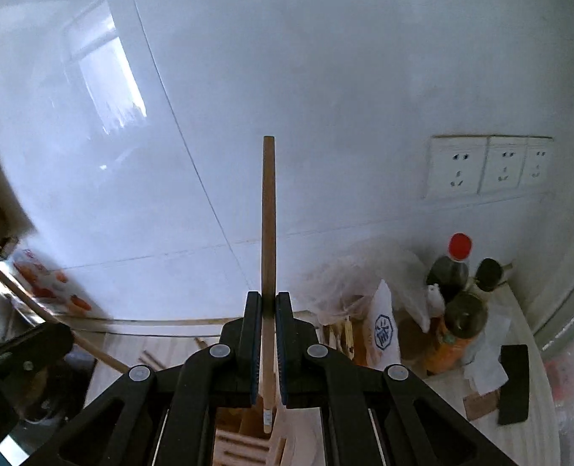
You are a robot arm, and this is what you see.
The surface at x=403, y=36 lies at roughly 18 cm from the camera.
From the surface at x=108, y=64 to the surface at x=403, y=36 it is 29 cm.
In camera coordinates, the surface at x=199, y=347 has a depth of 48 cm.
Depth-wise, of the surface at x=439, y=372 and the surface at x=223, y=361, the nearer is the surface at x=223, y=361.
Of the surface at x=83, y=268 and the surface at x=108, y=64, the lower depth value goes to the surface at x=108, y=64.
The camera is separated from the surface at x=335, y=302 by 35 cm.
Measured point to point, the surface at x=335, y=302 and the surface at x=83, y=268 are 45 cm apart.
